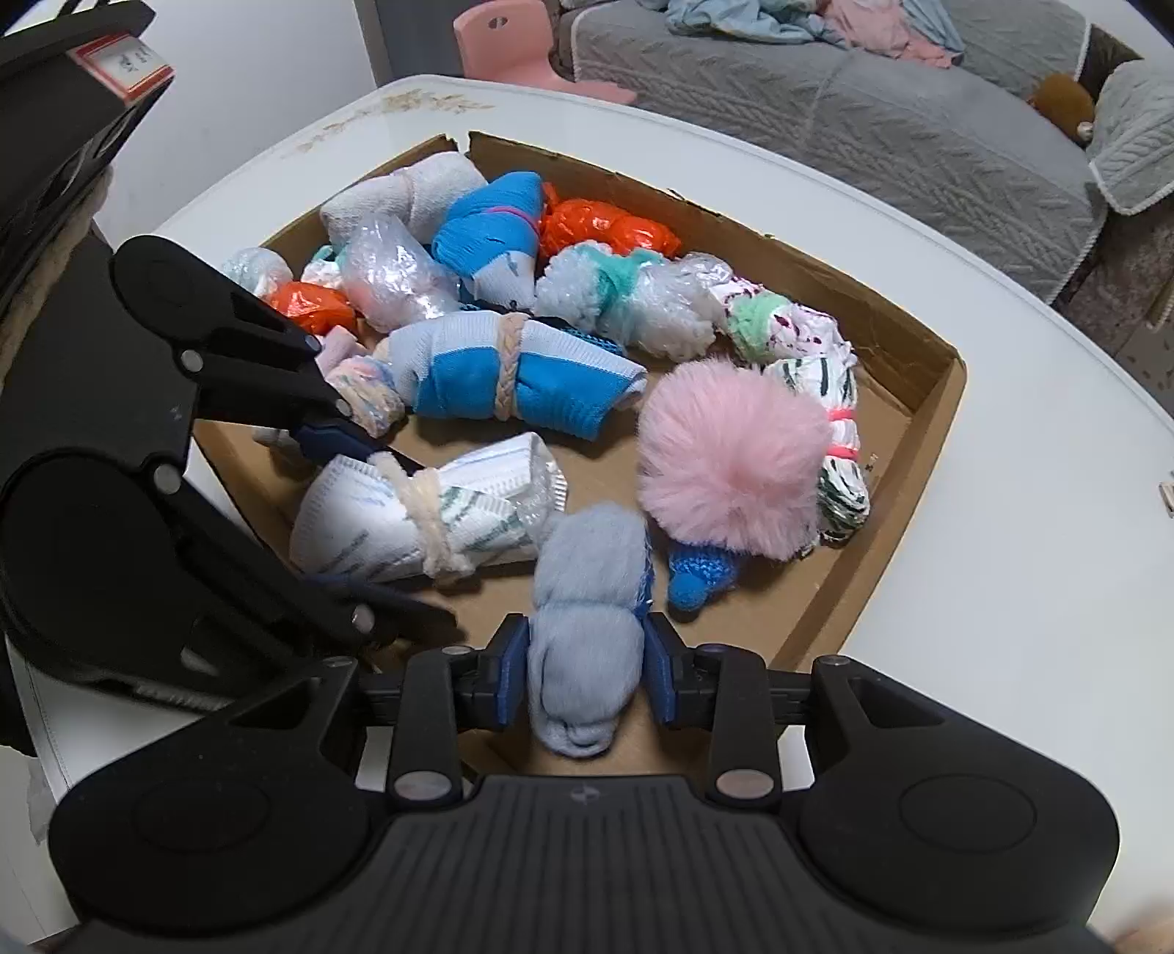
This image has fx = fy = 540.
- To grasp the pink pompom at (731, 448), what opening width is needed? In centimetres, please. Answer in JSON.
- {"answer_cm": 5.6}
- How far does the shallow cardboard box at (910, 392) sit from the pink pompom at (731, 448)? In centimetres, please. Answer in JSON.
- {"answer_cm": 11.3}
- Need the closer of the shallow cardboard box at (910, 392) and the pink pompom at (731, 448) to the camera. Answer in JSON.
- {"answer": "pink pompom"}
